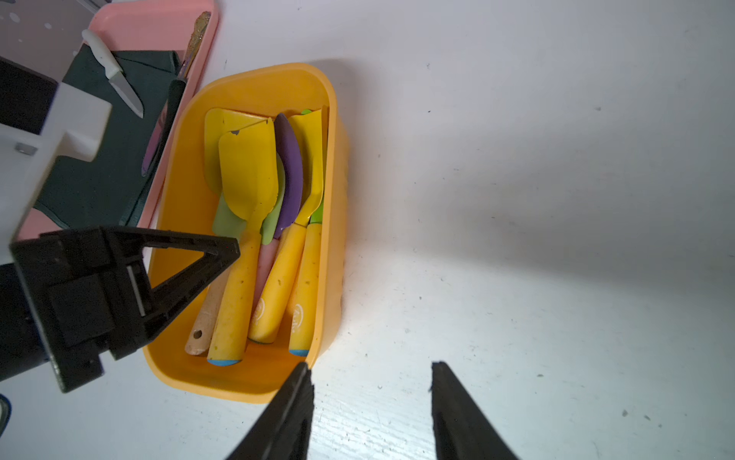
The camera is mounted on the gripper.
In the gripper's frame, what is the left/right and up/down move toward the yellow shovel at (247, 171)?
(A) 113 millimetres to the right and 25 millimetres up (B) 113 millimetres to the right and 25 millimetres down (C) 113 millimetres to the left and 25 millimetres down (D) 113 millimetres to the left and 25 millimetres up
D
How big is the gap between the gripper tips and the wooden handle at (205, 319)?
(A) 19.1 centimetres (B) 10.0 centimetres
A
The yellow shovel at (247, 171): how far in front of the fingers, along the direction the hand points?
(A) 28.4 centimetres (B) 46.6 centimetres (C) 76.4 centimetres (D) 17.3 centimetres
D
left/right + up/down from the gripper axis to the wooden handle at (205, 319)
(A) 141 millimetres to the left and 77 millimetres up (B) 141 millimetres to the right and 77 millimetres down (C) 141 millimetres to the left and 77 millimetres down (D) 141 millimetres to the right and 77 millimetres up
C
